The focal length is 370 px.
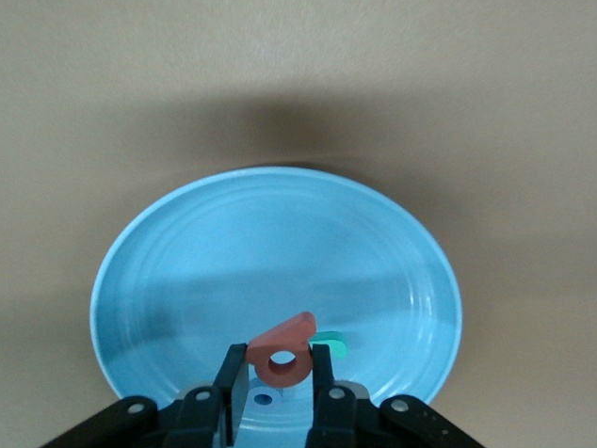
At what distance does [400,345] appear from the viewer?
0.219m

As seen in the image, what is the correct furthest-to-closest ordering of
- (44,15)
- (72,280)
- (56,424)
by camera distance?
(56,424), (72,280), (44,15)

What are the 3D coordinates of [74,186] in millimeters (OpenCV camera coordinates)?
(-115, -19, 188)

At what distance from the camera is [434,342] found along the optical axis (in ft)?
0.679

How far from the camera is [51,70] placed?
0.549 feet

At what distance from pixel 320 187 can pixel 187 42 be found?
0.089 meters

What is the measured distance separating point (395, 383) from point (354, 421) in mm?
137

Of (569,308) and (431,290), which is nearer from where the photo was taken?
(431,290)

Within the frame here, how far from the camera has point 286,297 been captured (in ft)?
0.690

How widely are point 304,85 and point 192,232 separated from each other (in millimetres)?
92

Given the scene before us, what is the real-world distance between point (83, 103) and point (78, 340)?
142 millimetres

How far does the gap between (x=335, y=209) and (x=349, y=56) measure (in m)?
0.072

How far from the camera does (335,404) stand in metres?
0.111

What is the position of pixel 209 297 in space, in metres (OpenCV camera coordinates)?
(-0.051, 0.042, 0.209)

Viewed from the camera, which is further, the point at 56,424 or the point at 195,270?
the point at 56,424

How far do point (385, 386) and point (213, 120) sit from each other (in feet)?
0.614

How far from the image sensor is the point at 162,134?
0.180 metres

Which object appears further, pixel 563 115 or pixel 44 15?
pixel 563 115

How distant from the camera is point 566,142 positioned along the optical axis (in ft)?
0.613

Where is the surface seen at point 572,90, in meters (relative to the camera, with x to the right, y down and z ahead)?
(0.135, -0.066, 0.178)

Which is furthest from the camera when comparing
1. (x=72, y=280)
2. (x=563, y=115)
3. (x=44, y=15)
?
(x=72, y=280)

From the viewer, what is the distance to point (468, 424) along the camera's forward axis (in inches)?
10.26

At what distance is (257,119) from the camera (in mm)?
179
